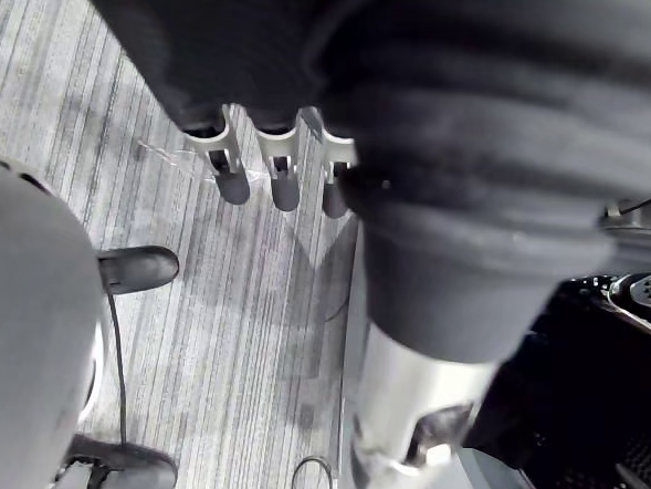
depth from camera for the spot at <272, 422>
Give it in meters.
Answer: 0.581 meters
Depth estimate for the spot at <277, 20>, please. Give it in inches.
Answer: 2.2 inches
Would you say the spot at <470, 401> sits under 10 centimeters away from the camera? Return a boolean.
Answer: true
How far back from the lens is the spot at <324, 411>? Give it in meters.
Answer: 0.623 meters
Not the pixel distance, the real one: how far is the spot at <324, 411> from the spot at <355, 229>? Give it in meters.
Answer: 0.361 meters
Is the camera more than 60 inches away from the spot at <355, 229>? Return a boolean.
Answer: false
